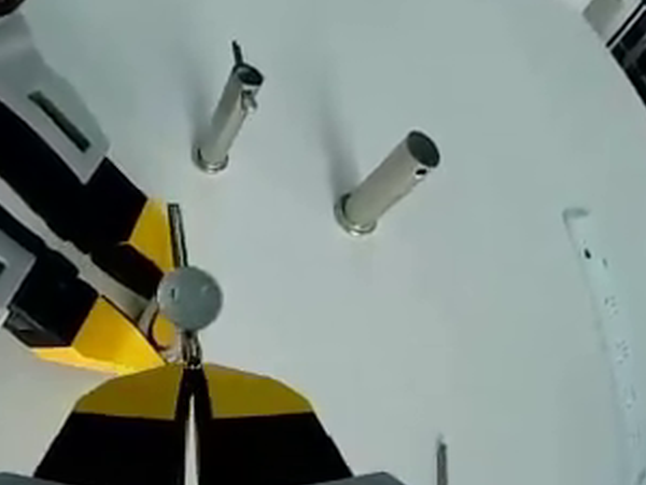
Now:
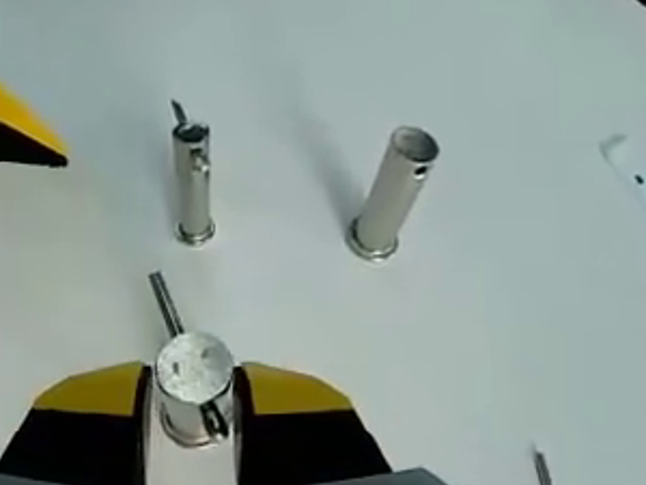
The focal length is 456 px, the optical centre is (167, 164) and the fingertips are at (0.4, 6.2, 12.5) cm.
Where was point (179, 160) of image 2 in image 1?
[227, 95]
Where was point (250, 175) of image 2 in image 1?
[268, 125]
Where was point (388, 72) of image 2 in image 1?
[408, 75]
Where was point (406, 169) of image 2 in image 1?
[410, 167]
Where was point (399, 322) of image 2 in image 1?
[358, 296]
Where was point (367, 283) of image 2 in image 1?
[340, 255]
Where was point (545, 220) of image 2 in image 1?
[502, 256]
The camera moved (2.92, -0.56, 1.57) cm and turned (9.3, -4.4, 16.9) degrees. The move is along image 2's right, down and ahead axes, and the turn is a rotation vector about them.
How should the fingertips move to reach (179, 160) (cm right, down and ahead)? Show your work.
In image 1: (227, 95)
Lens distortion: small
Without the rotation = (227, 95) rotated by (-9.3, 4.4, -16.9) degrees = (250, 149)
Disparity in x = 250 - 179 = 71 px
Pixels from centre = 250 - 167 = 83 px
Depth = (focal length · move right - pixels from centre · move ahead) / disparity = (456 · 2.92 - 83 · 1.57) / 71 = (1331.52 - 130.31) / 71 = 1201.21 / 71 = 16.9 cm
Right of the camera = (x - centre x) · depth / focal length = (179 - 167) · 16.9 / 456 = 0.4 cm
Down from the camera = (y - centre y) · depth / focal length = (160 - 164) · 16.9 / 456 = -0.1 cm
From the fingertips = (right, down, depth) - fingertips = (0.4, -0.1, 16.9) - (0.4, 6.2, 12.5) = (0.0, -6.3, 4.4) cm
Would the fingertips close on that exact spot? no
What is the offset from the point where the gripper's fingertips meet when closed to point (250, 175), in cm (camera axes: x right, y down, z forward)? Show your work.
In image 1: (268, 125)
Lens distortion: small
Without the rotation = (268, 125) rotated by (-9.3, 4.4, -16.9) degrees = (299, 165)
Disparity in x = 299 - 250 = 49 px
Pixels from centre = 299 - 167 = 132 px
Depth = (focal length · move right - pixels from centre · move ahead) / disparity = (456 · 2.92 - 132 · 1.57) / 49 = (1331.52 - 207.24) / 49 = 1124.28 / 49 = 22.9 cm
Right of the camera = (x - centre x) · depth / focal length = (250 - 167) · 22.9 / 456 = 4.2 cm
Down from the camera = (y - centre y) · depth / focal length = (175 - 164) · 22.9 / 456 = 0.6 cm
From the fingertips = (right, down, depth) - fingertips = (4.2, 0.6, 22.9) - (0.4, 6.2, 12.5) = (3.8, -5.6, 10.4) cm
Would the fingertips close on that exact spot? no
